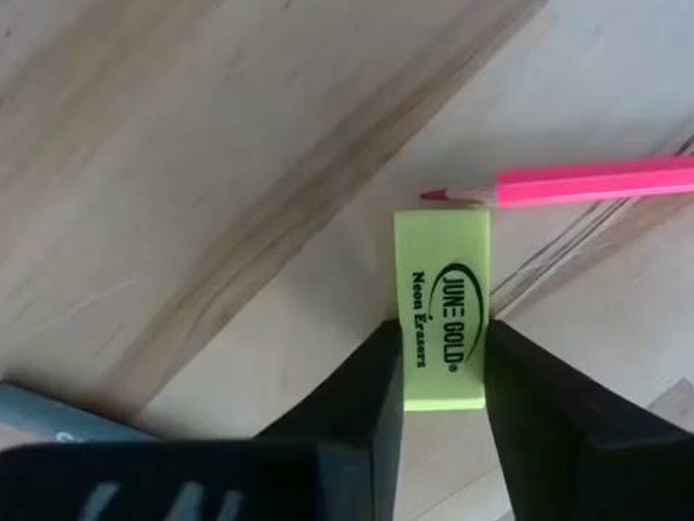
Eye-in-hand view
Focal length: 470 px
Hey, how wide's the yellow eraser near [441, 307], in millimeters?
18 millimeters.

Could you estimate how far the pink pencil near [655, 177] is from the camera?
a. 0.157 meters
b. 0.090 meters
b

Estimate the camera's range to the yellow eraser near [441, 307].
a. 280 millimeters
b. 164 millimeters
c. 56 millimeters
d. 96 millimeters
d

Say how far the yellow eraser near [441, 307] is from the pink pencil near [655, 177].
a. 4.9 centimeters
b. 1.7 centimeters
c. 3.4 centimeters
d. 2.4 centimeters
a

